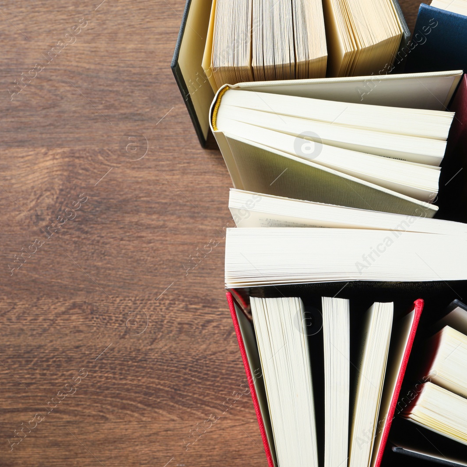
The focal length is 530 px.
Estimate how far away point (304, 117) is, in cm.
30.8
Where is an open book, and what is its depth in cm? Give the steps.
Position in the image: (338, 141)
Edges: (214, 133), (445, 148)
Apparent size = sqrt((445 - 214)^2 + (148 - 133)^2) = 231 px
Real size: about 13.3 cm
Distance from the camera = focal length * real size / apparent size = 530 * 13.3 / 231 = 30.5 cm
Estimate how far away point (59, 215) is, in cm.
41.7
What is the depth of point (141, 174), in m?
0.416
